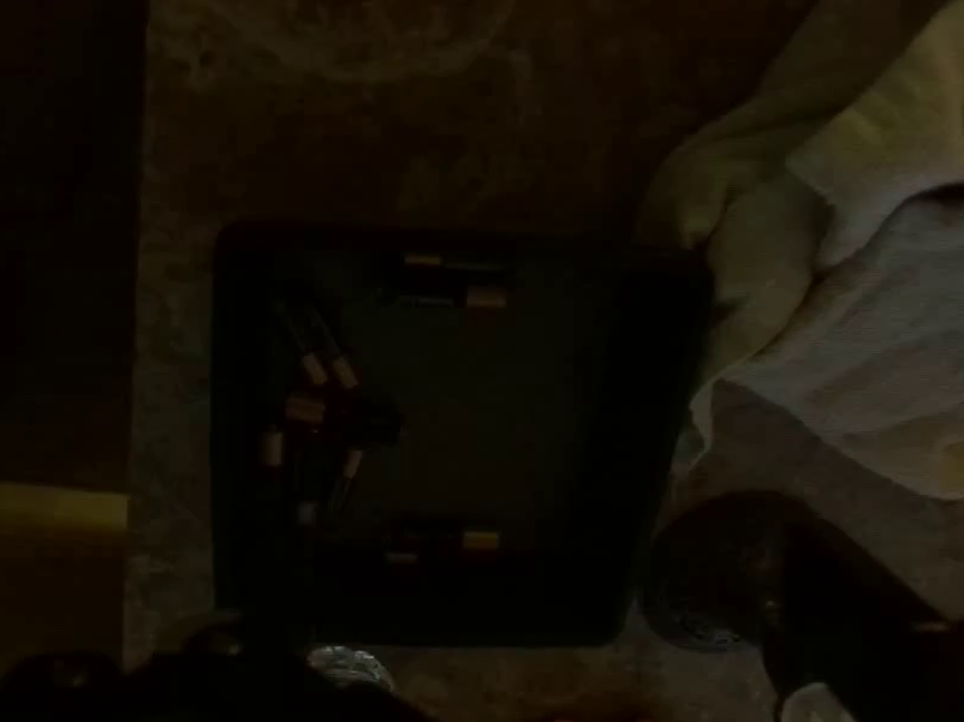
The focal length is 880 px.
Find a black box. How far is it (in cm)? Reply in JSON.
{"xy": [512, 410], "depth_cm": 37.0}
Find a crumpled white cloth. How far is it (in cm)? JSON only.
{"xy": [959, 276], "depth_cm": 29.5}
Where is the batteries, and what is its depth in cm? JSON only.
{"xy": [485, 297], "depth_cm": 33.6}
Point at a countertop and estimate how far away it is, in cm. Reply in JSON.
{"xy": [500, 143], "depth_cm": 32.6}
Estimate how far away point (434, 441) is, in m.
0.374
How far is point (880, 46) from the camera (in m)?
0.281
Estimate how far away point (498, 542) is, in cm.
39.7
